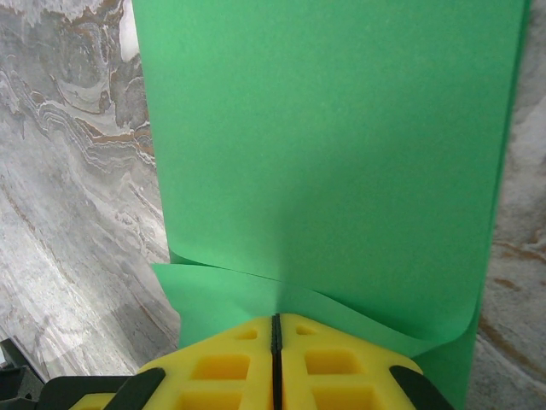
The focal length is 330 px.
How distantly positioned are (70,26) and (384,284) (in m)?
0.141

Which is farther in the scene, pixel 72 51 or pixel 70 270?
pixel 70 270

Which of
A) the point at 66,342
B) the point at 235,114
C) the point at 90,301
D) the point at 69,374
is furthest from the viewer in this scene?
the point at 69,374

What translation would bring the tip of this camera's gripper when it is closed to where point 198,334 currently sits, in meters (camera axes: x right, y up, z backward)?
(-0.030, -0.013, -0.032)

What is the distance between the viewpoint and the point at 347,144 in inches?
2.66

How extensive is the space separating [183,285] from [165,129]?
0.181ft

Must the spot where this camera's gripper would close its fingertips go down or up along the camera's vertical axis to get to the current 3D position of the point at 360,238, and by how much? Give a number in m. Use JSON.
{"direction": "up", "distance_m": 0.028}

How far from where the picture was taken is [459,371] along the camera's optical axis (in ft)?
0.216

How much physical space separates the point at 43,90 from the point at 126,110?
0.073m

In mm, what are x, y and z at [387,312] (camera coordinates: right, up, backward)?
(25, -23, -73)

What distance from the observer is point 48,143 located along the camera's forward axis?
0.551 feet

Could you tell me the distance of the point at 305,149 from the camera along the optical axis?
0.074m

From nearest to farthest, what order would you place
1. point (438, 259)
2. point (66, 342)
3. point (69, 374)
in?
point (438, 259) < point (66, 342) < point (69, 374)

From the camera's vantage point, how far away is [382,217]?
0.068m

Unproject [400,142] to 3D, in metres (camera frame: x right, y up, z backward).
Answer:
(0.023, 0.012, -0.061)

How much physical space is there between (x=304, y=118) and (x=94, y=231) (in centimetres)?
13.4

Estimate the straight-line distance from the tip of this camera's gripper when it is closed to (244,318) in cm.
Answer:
1.6

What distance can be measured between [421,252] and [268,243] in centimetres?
3.9

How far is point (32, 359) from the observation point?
1.187ft

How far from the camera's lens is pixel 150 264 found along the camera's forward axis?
13.4cm

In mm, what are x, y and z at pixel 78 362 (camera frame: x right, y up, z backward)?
(-147, -118, -247)

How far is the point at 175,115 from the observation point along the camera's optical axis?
98mm

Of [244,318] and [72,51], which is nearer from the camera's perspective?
[244,318]

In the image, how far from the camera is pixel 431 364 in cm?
6.9

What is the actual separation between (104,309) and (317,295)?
14.8 cm

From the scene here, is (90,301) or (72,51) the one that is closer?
(72,51)

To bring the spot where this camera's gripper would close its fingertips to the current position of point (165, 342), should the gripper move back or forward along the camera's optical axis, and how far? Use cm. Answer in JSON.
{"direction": "forward", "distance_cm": 5.2}
